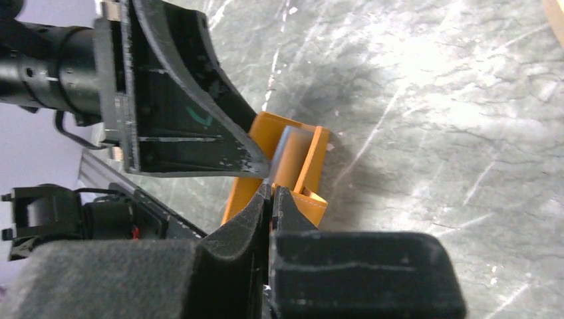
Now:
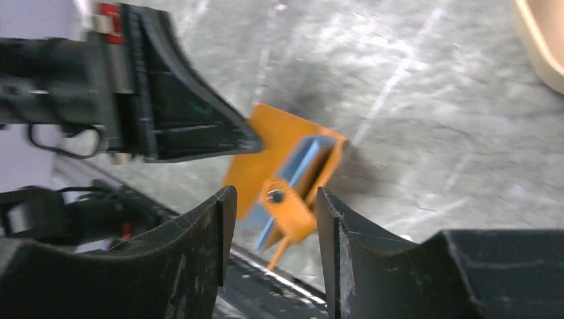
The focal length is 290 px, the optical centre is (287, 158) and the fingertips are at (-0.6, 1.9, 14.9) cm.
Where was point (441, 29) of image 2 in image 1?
[460, 24]
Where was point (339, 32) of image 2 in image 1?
[350, 32]
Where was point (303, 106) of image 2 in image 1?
[311, 110]
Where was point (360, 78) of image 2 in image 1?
[371, 80]
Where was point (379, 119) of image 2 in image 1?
[390, 123]
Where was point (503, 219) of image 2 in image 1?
[535, 241]
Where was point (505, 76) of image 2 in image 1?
[535, 74]
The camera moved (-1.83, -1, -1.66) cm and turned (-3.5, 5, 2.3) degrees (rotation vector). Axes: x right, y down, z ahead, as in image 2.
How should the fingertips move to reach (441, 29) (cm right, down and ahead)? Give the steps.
In image 1: (460, 24)
Lens distortion: small
Without the rotation = (460, 24) rotated by (3.5, -5, -2.3) degrees = (426, 2)
Shift in y = 2 - 29 = -27 px
Pixels from centre = 2 - 158 = -156 px
Depth = (focal length × move down - pixels from centre × move ahead) / shift = (290 × (-1) - (-156) × (-1.66)) / (-27) = (-290 - 258.96) / (-27) = -548.96 / (-27) = 20.3 cm
Right of the camera = (x - centre x) × depth / focal length = (441 - 287) × 20.3 / 290 = 10.8 cm
Down from the camera = (y - centre y) × depth / focal length = (29 - 158) × 20.3 / 290 = -9.0 cm
From the fingertips = (right, down, depth) - fingertips = (10.8, -9.0, 20.3) - (-0.6, 1.9, 14.9) = (11.4, -10.9, 5.4) cm
Between the fingers? no
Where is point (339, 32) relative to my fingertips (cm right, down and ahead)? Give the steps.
In image 1: (350, 32)
Lens distortion: small
Without the rotation = (350, 32) rotated by (3.5, -5, -2.3) degrees = (320, 10)
Shift in y = 10 - 32 = -22 px
Pixels from centre = 10 - 158 = -148 px
Depth = (focal length × move down - pixels from centre × move ahead) / shift = (290 × (-1) - (-148) × (-1.66)) / (-22) = (-290 - 245.68) / (-22) = -535.68 / (-22) = 24.3 cm
Right of the camera = (x - centre x) × depth / focal length = (339 - 287) × 24.3 / 290 = 4.4 cm
Down from the camera = (y - centre y) × depth / focal length = (32 - 158) × 24.3 / 290 = -10.6 cm
From the fingertips = (right, down, depth) - fingertips = (4.4, -10.6, 24.3) - (-0.6, 1.9, 14.9) = (5.0, -12.5, 9.4) cm
Between the fingers? no
